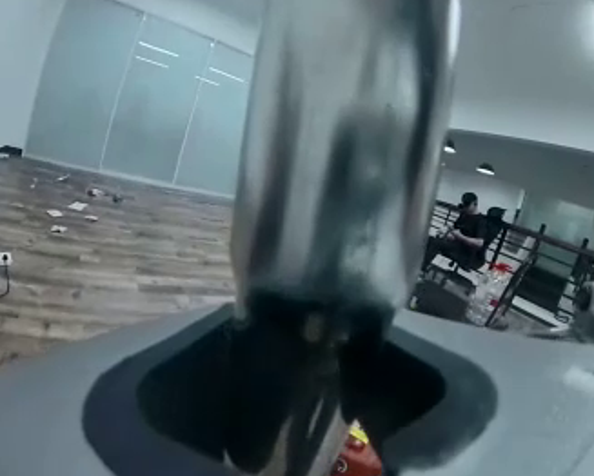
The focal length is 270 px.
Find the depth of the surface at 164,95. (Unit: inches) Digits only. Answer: 129.1
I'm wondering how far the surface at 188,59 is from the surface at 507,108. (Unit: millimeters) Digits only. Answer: 4710
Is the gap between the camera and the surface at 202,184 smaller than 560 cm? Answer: yep
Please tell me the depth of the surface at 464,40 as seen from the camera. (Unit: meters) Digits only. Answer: 3.301
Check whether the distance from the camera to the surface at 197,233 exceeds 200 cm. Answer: yep
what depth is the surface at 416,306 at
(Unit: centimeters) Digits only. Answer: 239.8
